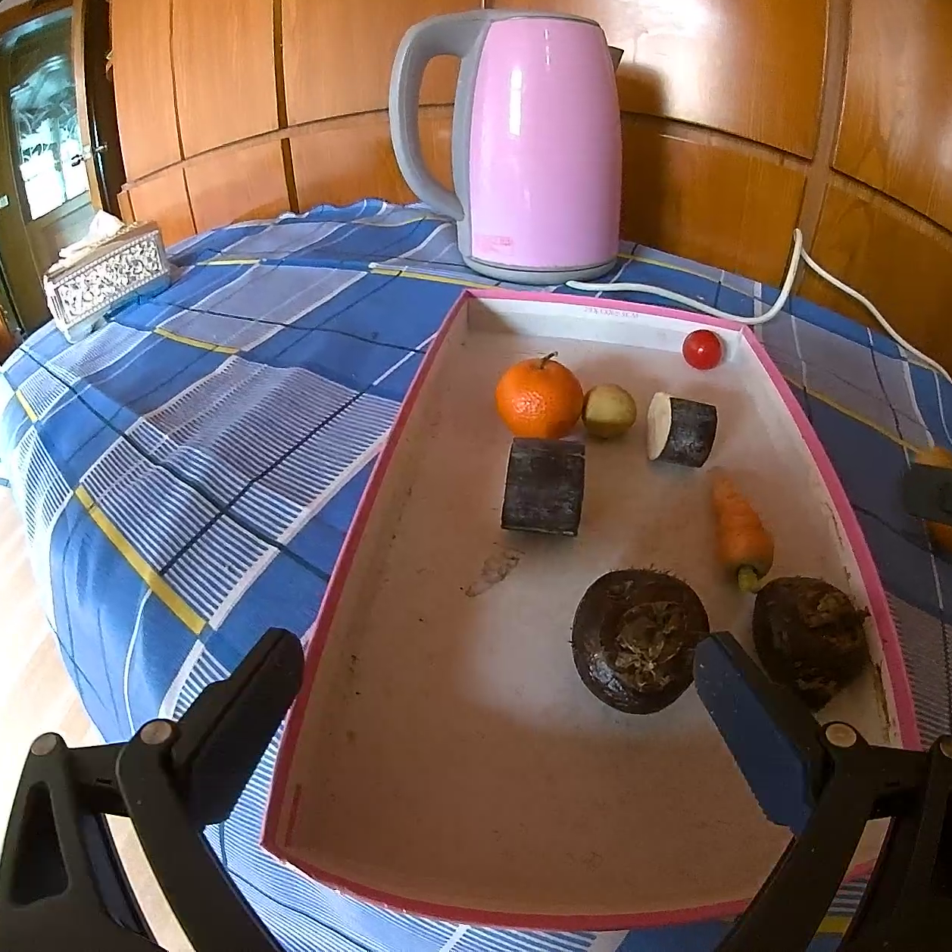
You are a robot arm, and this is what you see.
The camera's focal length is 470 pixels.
<question>Placing cropped thumbnails of the carrot and the kettle side by side in their original left-to-right order, which would be at the left end, the kettle or the carrot?</question>
<answer>the kettle</answer>
<question>If each half of the frame held a separate inventory, which half's inventory, left or right, would be missing the carrot?</question>
<answer>left</answer>
<question>For someone opposite the camera, to bring the kettle closer to the cherry tomato at (702, 349), should I say move it to your right or left?</question>
<answer>left</answer>
